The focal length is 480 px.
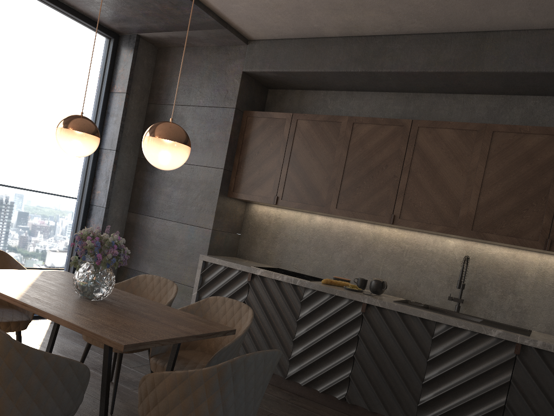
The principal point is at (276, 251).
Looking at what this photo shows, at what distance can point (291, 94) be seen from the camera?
4870 millimetres

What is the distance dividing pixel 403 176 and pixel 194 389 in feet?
8.86

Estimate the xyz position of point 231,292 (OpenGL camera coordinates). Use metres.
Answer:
(-0.42, -0.37, -4.41)

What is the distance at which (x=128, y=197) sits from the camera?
5233 millimetres

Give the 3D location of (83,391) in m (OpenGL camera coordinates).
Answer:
(-0.81, -0.58, -2.00)

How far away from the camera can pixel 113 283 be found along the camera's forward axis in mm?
2587

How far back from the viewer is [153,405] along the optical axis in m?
1.95

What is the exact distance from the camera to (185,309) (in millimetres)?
3064

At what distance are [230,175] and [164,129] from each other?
2.46 metres

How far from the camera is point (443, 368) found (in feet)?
11.3

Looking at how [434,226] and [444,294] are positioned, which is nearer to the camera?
[434,226]

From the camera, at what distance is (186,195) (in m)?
4.86

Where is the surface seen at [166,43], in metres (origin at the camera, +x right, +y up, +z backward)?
(-1.15, 2.17, -4.99)

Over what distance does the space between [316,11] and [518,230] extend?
2255 millimetres

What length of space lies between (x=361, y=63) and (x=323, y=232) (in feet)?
5.04

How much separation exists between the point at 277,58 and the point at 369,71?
3.08 ft

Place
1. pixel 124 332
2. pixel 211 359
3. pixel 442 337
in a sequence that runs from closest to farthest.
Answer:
pixel 124 332
pixel 211 359
pixel 442 337

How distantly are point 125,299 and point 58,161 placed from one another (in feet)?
8.74

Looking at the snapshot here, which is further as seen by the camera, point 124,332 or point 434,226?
point 434,226

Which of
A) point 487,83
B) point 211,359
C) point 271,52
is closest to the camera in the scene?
point 211,359

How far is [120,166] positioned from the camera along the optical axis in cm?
506

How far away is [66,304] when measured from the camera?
7.73 feet

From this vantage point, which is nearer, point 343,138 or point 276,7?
point 276,7
